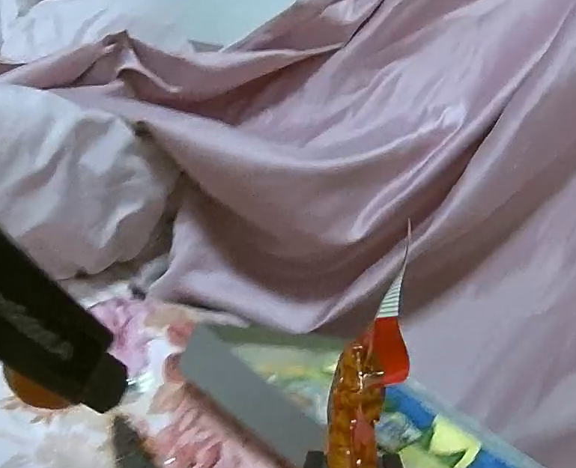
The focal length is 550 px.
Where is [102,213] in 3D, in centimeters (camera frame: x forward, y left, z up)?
(50.0, 17.3, 2.3)

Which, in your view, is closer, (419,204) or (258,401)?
(258,401)

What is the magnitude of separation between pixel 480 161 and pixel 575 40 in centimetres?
18.0

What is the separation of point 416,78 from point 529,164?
174mm

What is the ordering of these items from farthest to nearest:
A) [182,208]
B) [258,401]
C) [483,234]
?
[483,234]
[182,208]
[258,401]

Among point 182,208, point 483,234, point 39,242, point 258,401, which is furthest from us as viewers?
point 483,234

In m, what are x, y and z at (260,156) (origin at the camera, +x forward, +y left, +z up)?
(0.509, 0.026, 0.072)

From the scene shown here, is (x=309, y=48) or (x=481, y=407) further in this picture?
(x=309, y=48)

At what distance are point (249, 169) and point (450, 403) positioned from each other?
0.333 m

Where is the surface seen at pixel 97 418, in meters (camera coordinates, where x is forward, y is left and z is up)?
(0.365, 0.139, -0.126)

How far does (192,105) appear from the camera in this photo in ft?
2.195

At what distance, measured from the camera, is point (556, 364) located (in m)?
0.525

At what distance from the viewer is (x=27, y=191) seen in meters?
0.426

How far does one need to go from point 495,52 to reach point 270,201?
33.3cm

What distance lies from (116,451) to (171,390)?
0.065 metres

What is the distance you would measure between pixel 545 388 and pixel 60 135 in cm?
53.3

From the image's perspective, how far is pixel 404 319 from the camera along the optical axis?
634mm

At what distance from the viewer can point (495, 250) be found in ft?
2.046

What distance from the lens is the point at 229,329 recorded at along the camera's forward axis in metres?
0.394

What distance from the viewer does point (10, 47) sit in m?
0.674

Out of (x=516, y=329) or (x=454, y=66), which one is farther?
(x=454, y=66)

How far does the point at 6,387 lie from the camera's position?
35.0cm

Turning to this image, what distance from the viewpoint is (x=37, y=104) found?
1.427ft
